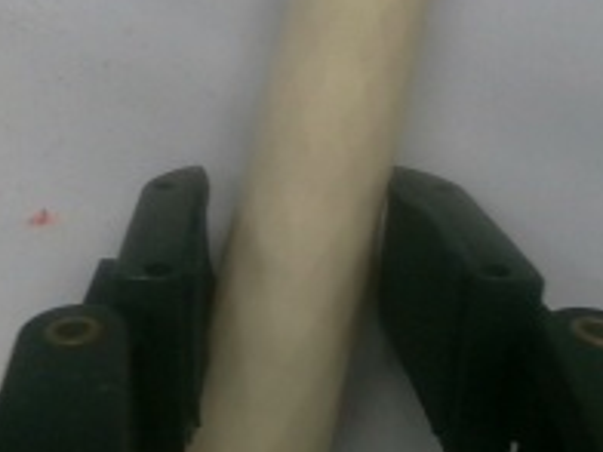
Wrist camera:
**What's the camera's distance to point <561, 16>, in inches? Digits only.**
5.1

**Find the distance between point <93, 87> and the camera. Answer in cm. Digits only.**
11.7

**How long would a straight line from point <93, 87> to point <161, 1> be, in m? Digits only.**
0.021

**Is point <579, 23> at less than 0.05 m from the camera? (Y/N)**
N

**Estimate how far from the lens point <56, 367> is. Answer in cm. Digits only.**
6.2

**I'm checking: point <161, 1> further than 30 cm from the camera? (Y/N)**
N

